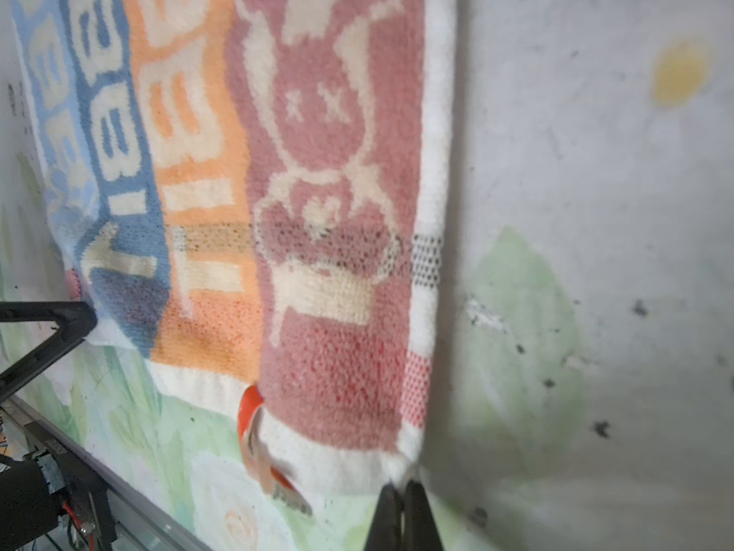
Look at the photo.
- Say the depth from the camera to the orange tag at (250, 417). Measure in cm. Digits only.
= 12.5
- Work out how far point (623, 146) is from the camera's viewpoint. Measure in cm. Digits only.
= 6.0
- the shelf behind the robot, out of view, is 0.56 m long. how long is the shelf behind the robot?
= the shelf behind the robot is 0.56 m long.
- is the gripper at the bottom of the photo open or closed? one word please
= closed
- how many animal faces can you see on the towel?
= there's one animal face on the towel.
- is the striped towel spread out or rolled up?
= the striped towel is spread out.
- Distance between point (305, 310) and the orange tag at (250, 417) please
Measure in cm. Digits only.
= 4.4
